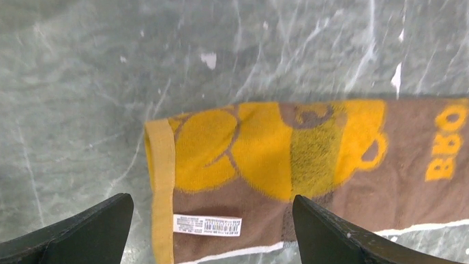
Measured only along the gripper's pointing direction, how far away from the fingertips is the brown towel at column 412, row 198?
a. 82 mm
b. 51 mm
a.

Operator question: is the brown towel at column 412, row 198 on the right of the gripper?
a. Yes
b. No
a.

